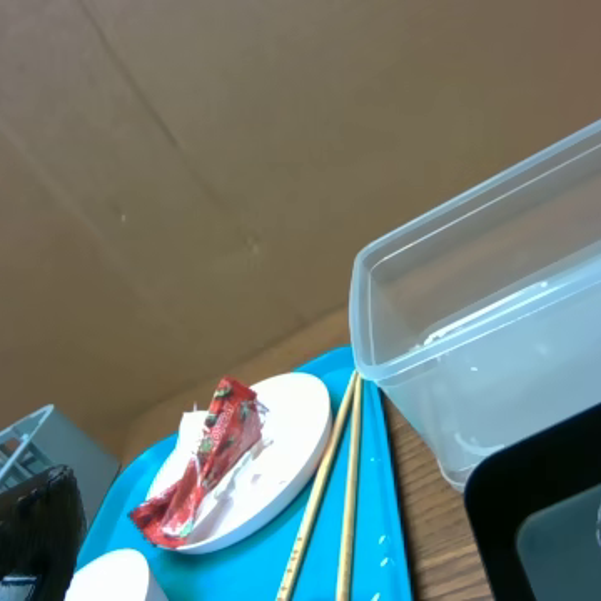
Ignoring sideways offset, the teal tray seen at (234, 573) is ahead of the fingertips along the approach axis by 18.4cm.
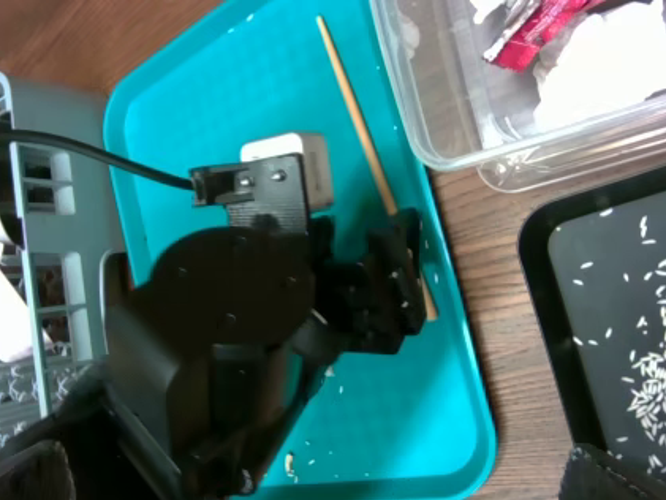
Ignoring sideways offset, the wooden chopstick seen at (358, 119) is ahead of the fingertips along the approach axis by 31.7cm.
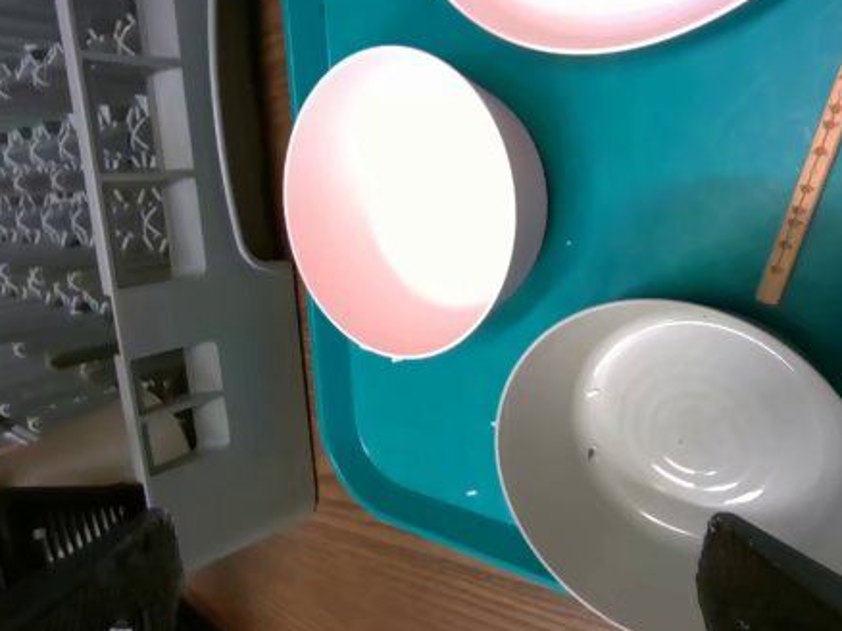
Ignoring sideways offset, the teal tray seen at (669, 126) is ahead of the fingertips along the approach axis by 15.5cm.
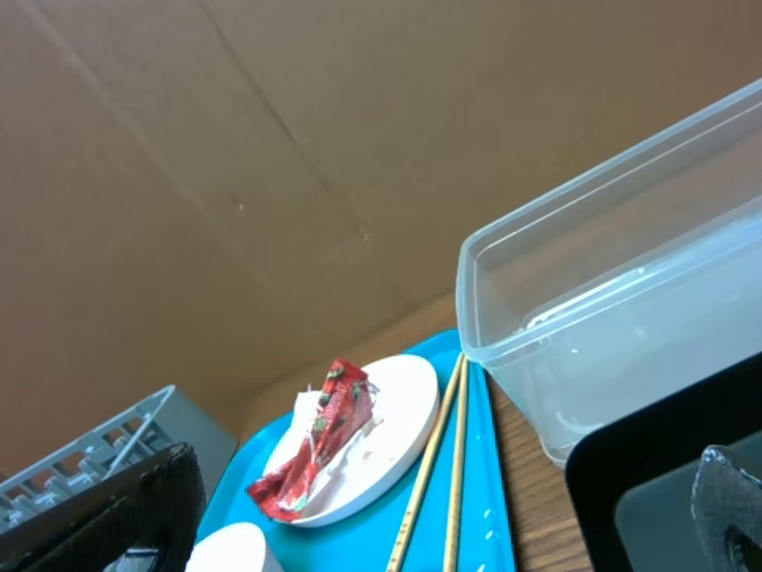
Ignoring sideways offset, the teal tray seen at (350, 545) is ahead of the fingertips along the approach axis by 18.2cm.
